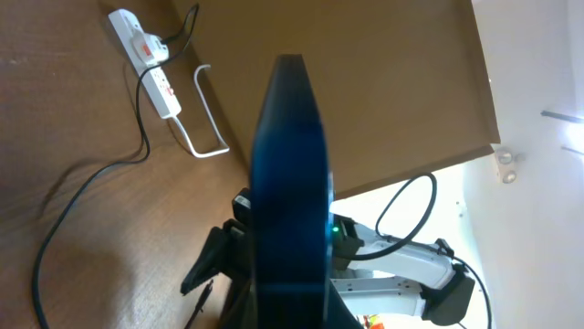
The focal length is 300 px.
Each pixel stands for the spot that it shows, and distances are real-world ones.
**Question:** Can you measure the spot at (x=551, y=126) to the spot at (x=537, y=64)?
**Answer:** approximately 0.573 m

**Question:** For the log: distance between the spot at (x=290, y=15) and the spot at (x=380, y=92)?
**Answer:** approximately 0.353 m

**Question:** Depth-wise, which is further back, the spot at (x=533, y=132) or the spot at (x=196, y=291)?
**Answer:** the spot at (x=533, y=132)

